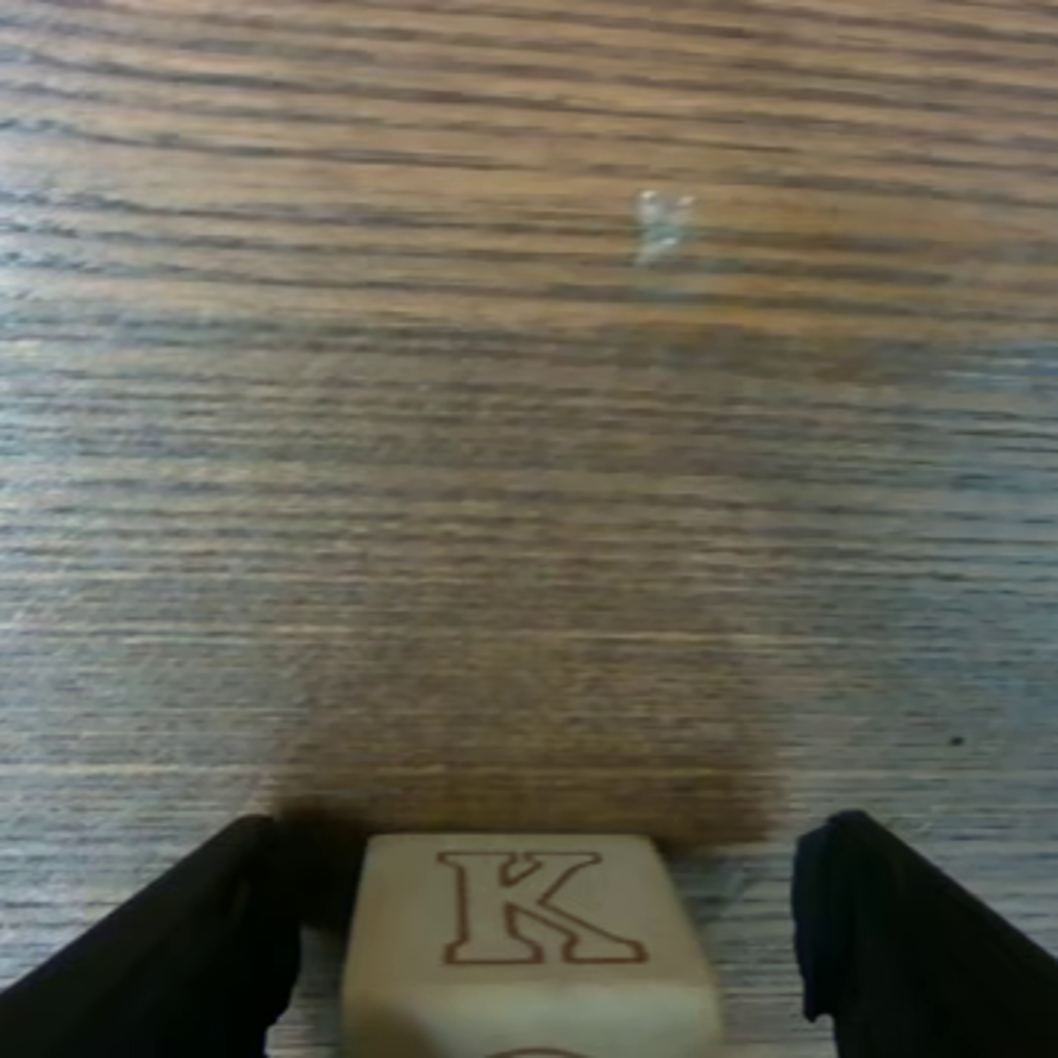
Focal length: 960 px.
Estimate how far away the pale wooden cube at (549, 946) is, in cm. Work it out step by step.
Physical size ≈ 2.9 cm
Opposite edges: (351, 946), (697, 946)
Size in pixels = 697 - 351 = 346 px
Depth = focal length · physical size / size in pixels = 960 · 2.9 / 346 = 8.0 cm
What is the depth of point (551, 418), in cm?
9.6
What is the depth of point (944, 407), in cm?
10.0
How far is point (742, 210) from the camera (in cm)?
9.5
